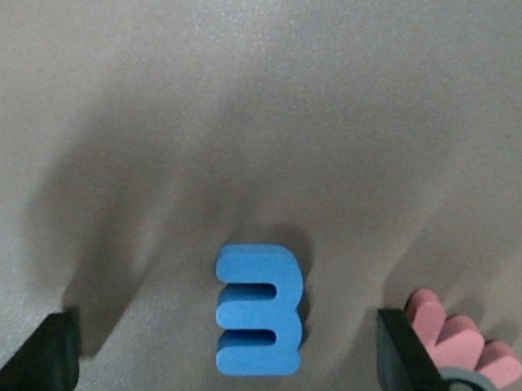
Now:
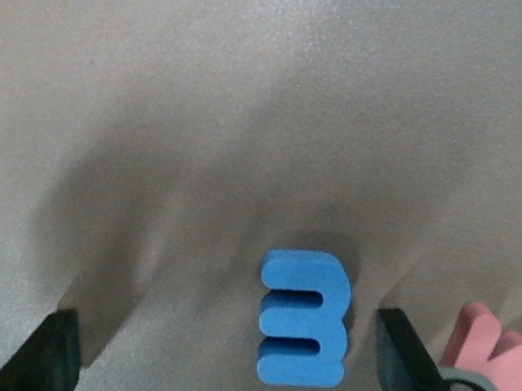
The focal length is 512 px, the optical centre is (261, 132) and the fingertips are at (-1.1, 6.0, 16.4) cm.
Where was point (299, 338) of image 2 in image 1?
[256, 330]
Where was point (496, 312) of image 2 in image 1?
[442, 299]
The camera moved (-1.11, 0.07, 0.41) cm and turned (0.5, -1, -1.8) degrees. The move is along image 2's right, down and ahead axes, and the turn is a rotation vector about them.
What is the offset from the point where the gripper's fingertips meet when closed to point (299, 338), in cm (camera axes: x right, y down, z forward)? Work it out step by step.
Same point in image 1: (256, 330)
Lens distortion: small
With the camera's turn undone = (256, 330) rotated by (-0.5, 1, 1.8) degrees = (259, 335)
Parallax in x = 259 - 299 = -40 px
Pixels from centre = 259 - 261 = -2 px
Depth = (focal length * move right - pixels from centre * move ahead) / parallax = (512 * (-1.11) - (-2) * 0.41) / (-40) = (-568.32 - (-0.82)) / (-40) = -567.5 / (-40) = 14.2 cm
Right of the camera = (x - centre x) * depth / focal length = (299 - 261) * 14.2 / 512 = 1.1 cm
Down from the camera = (y - centre y) * depth / focal length = (338 - 132) * 14.2 / 512 = 5.7 cm
Offset = (right, down, depth) - fingertips = (1.1, 5.7, 14.2) - (-1.1, 6.0, 16.4) = (2.2, -0.3, -2.2) cm
Between the fingers? maybe
